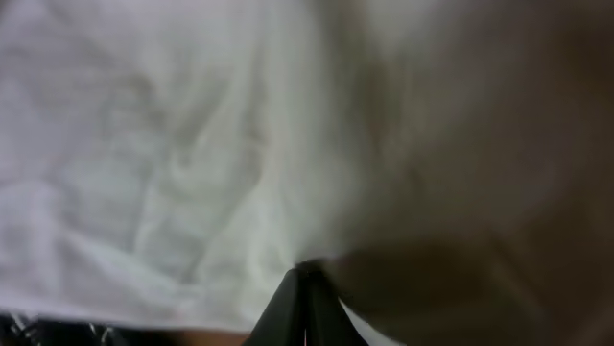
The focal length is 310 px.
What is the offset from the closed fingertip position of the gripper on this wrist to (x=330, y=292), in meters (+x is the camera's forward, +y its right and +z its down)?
(-0.019, 0.007, -0.005)

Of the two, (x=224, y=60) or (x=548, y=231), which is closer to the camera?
(x=548, y=231)

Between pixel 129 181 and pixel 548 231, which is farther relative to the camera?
pixel 129 181

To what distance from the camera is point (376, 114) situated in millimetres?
99

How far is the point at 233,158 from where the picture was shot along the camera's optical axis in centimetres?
12.2

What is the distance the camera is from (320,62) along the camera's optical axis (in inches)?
3.99

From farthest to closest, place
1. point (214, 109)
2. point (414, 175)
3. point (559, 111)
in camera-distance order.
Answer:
point (214, 109) → point (414, 175) → point (559, 111)

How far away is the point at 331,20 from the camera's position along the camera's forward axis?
9.6 centimetres

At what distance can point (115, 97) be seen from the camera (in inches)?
5.04

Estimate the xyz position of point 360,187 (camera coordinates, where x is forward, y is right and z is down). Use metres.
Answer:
(0.107, 0.019, 0.006)

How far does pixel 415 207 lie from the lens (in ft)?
0.33

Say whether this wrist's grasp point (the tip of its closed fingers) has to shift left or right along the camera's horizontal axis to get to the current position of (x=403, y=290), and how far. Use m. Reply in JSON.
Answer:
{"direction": "right", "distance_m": 0.034}

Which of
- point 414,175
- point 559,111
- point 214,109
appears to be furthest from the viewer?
point 214,109

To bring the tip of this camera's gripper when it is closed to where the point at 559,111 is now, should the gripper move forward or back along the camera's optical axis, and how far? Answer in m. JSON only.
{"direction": "back", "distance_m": 0.018}

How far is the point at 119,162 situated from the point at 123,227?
2.9 centimetres

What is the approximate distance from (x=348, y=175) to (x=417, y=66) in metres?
0.04

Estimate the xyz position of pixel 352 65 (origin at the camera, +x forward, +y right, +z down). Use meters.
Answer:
(0.097, 0.015, -0.033)

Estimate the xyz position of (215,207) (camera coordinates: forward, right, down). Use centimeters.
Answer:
(12.8, -3.7, 1.5)

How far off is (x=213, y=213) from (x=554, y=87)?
11.8cm

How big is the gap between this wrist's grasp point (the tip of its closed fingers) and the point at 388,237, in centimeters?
3.3

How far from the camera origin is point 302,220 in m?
0.12

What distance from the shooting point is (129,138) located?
0.429 feet

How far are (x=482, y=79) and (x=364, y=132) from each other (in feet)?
0.12

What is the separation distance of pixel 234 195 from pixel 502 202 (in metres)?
0.09

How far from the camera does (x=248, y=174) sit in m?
0.12

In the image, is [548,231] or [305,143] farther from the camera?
[305,143]

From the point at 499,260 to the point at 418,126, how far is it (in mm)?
47
